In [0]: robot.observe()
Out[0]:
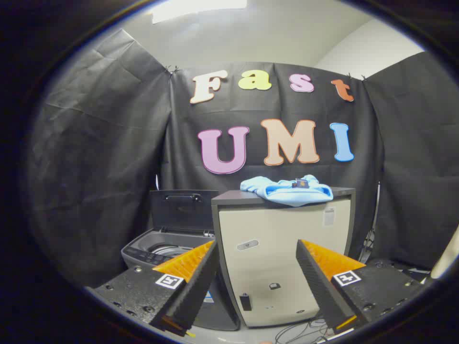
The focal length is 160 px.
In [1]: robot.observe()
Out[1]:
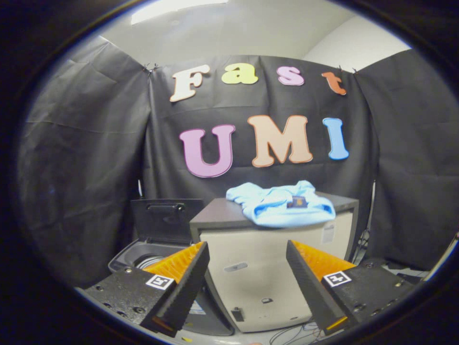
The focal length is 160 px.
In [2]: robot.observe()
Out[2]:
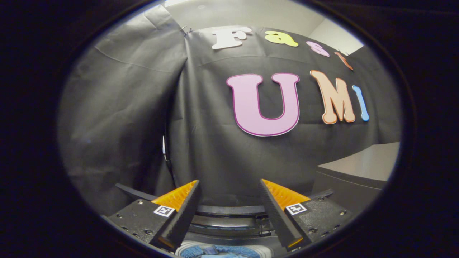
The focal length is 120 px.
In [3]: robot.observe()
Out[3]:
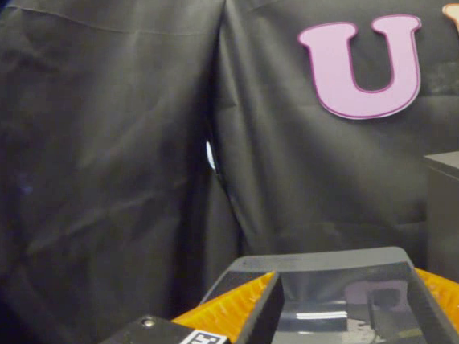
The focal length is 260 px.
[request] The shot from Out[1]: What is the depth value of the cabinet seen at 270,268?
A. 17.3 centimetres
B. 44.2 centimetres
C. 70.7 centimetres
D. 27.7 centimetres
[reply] D
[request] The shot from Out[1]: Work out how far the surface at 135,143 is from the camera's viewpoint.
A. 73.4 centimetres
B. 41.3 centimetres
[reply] A
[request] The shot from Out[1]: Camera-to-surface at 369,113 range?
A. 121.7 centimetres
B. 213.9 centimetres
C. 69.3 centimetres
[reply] C
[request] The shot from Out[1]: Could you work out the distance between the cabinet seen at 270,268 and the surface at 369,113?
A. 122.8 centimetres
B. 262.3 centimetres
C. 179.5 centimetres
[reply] A
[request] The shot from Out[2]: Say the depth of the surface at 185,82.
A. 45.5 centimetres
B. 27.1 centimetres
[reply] A
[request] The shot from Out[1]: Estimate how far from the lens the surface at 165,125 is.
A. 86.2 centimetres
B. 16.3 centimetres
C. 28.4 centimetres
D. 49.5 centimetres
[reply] A
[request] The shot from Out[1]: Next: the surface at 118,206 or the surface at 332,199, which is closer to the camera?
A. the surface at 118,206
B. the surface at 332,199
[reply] B
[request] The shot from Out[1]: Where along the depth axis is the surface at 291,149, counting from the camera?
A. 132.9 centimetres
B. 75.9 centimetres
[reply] B
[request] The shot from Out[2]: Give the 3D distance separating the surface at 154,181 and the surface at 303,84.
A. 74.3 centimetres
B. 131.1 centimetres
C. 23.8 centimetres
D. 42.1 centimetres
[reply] A
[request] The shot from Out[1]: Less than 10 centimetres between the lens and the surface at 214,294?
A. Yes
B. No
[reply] B
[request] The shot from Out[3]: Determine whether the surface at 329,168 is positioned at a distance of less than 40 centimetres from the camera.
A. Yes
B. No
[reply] B
